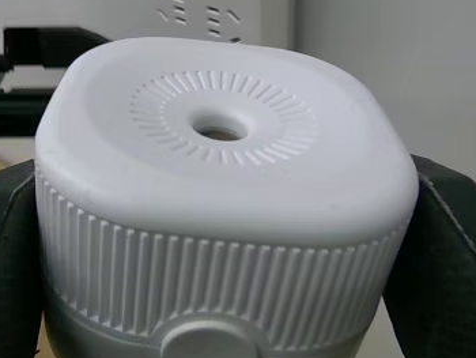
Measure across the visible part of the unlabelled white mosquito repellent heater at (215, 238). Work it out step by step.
Physical span ~ 4.9 cm
Edge pixels: (41, 238), (403, 238)
Span in pixels = 403 - 41 = 362 px
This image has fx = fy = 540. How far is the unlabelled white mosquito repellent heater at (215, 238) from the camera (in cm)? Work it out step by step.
Depth = focal length * physical span / span in pixels = 540 * 4.9 / 362 = 7.3 cm
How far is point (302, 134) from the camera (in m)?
0.08
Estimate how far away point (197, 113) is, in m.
0.09
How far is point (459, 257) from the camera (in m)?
0.07
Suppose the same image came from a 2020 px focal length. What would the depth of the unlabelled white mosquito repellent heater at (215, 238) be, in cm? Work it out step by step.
Depth = focal length * physical span / span in pixels = 2020 * 4.9 / 362 = 27.3 cm
